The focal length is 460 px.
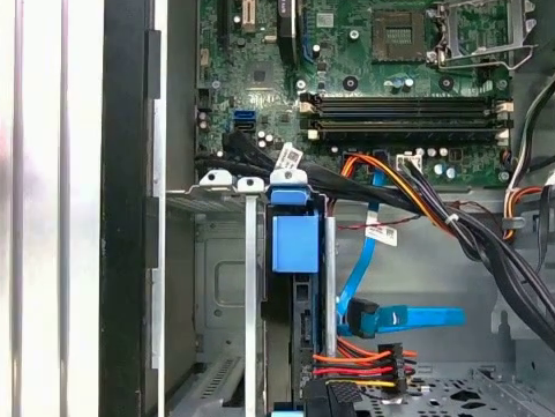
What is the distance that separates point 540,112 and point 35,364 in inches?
17.68

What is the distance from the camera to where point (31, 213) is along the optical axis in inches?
15.19

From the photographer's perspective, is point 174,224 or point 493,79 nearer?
point 174,224

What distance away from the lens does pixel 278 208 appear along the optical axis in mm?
217

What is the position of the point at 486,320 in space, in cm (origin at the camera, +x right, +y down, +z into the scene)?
(16.7, 9.0, 35.5)

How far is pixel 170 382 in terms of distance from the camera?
26.3 cm

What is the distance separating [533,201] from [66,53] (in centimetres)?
38.4

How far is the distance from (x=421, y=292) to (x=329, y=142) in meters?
0.140

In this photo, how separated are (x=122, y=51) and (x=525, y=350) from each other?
32.7 cm

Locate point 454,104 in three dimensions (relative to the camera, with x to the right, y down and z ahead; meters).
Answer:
(0.135, -0.079, 0.346)

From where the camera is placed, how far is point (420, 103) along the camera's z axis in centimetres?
34.7

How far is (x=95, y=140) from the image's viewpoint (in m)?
0.387

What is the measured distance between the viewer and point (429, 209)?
0.293m

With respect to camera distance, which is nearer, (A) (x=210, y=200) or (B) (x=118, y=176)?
(B) (x=118, y=176)

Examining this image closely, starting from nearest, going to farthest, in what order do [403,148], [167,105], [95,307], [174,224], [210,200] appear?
[210,200] → [167,105] → [174,224] → [403,148] → [95,307]

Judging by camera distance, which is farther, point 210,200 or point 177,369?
point 177,369

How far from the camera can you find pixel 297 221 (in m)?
0.213

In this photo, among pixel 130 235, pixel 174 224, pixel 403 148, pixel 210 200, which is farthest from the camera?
pixel 403 148

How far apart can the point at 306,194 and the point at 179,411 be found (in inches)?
5.04

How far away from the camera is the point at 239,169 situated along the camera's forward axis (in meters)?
0.305

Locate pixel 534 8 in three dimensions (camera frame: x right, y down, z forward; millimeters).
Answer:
(187, -145, 327)

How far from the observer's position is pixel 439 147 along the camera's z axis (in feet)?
1.137

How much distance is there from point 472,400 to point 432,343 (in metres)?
0.064
